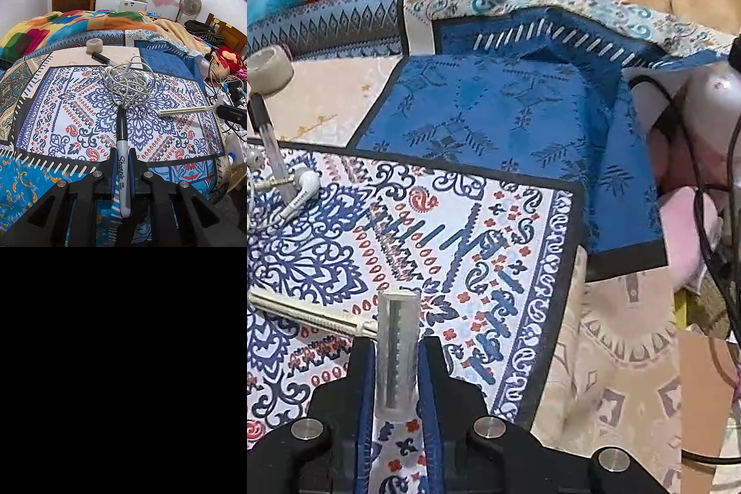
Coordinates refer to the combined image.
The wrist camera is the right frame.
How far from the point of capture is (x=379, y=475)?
5.04 inches

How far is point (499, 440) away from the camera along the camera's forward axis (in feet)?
0.235

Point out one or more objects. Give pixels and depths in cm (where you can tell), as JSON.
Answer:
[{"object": "pump bottle", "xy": [729, 80]}, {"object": "thin cream pen-like rod", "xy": [303, 313], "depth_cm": 15.4}, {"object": "clear ribbed tube", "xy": [396, 342]}]

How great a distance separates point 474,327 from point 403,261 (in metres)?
0.044

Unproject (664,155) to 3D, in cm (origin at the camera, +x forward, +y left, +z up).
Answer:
(29.4, -13.8, 6.9)

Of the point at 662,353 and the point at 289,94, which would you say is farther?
the point at 289,94

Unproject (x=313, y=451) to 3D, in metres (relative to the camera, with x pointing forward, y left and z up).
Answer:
(0.064, 0.032, -0.039)

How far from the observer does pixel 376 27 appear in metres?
0.321

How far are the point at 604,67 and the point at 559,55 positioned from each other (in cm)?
3.6

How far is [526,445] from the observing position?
71 millimetres

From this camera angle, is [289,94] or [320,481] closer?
[320,481]

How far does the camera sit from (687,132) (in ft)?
0.873

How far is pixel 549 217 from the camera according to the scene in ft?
0.616

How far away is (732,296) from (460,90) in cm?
22.4

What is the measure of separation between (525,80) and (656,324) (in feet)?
0.539

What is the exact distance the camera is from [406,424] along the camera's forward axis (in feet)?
0.457

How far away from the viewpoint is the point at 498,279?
17.2 cm
